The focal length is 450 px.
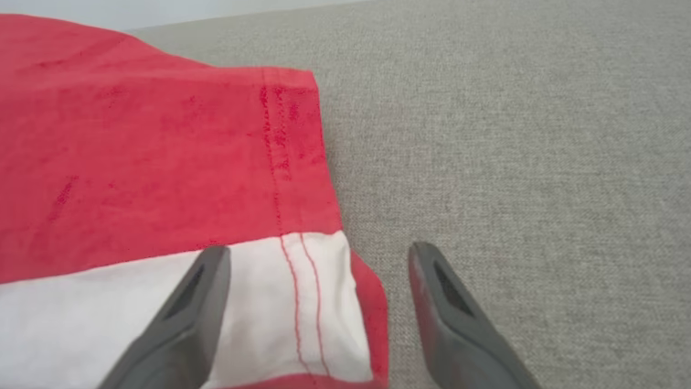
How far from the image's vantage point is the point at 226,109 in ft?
0.53

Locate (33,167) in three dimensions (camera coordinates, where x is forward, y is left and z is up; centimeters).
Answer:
(14.7, 10.3, 0.9)

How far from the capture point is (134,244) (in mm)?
139

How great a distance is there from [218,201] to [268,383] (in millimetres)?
59

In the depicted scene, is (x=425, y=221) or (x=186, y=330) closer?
(x=186, y=330)

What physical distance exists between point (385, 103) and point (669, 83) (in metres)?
0.12

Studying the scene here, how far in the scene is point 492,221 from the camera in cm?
15.1

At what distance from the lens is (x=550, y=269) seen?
0.438 ft

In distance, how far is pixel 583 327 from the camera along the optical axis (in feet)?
0.39

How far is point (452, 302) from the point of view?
9.5cm

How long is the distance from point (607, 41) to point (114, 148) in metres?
0.23

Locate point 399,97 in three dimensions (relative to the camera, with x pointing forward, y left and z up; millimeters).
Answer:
(217, -25, 45)

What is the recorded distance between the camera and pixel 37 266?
0.445 ft

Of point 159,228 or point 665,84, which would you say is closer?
point 159,228

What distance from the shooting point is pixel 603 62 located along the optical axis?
21.9 cm

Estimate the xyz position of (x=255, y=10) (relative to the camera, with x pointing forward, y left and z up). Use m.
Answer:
(0.597, 0.114, 0.232)

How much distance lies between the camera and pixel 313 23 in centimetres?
33.1

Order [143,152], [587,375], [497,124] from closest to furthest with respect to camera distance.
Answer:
[587,375] → [143,152] → [497,124]

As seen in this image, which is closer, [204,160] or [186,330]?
[186,330]

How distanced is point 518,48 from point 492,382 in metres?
0.21

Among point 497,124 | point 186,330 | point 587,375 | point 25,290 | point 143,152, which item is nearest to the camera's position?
point 186,330

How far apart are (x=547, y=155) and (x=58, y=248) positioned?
0.17 metres

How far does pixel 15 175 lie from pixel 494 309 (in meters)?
0.16
